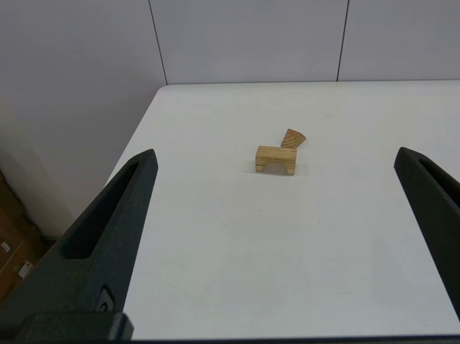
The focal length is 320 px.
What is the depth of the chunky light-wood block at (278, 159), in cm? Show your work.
Actual span ≈ 6.0 cm
Opposite edges: (255, 157), (295, 161)
Span in the image = sqrt((295 - 255)^2 + (161 - 157)^2) = 40 px
Distance = focal length * actual span / span in the image = 320 * 6.0 / 40 = 48.0 cm
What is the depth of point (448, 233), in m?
0.089
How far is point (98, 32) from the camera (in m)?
0.661
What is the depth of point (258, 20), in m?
0.644
